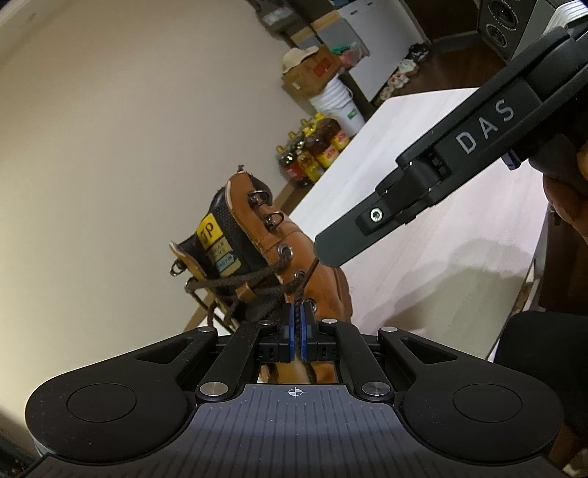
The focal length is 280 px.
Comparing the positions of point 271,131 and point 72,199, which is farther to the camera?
point 271,131

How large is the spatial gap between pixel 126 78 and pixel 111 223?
0.994 metres

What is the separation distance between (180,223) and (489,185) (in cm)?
186.3

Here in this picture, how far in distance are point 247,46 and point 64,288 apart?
2250 millimetres

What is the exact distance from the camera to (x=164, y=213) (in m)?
1.754

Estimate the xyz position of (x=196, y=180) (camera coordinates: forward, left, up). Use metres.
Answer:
(1.838, 0.683, 0.421)

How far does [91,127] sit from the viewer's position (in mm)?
1339

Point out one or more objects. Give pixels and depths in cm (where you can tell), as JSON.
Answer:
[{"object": "white bucket", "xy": [336, 103], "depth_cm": 198.8}, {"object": "dark lace", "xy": [264, 274]}, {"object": "plain cream wall", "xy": [110, 129], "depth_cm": 142.0}]

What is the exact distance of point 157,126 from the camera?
63.04 inches

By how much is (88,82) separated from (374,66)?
2.297m

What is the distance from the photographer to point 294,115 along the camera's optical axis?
2.144 m

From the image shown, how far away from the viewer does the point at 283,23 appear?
5.860 feet

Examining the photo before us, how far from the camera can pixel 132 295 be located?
1696mm

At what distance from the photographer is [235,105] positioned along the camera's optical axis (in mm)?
1872

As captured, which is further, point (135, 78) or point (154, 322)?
point (154, 322)

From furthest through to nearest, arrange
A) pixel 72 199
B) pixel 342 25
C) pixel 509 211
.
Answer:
pixel 342 25
pixel 72 199
pixel 509 211

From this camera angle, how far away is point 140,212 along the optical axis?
1.657 metres

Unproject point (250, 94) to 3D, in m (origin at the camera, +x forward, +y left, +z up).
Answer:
(1.914, 0.331, 1.123)
